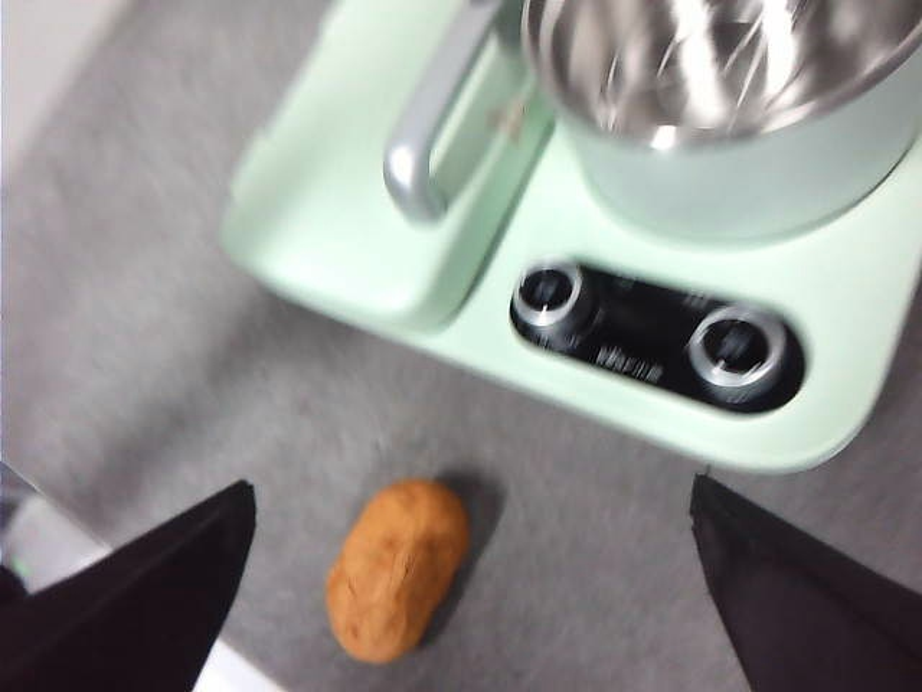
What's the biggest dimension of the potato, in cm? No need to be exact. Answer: 9 centimetres end to end.
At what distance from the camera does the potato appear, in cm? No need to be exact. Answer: Its depth is about 32 centimetres.
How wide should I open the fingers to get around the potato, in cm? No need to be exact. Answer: Around 6 centimetres, I'd say.
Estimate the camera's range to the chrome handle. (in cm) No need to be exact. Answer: Around 30 centimetres.
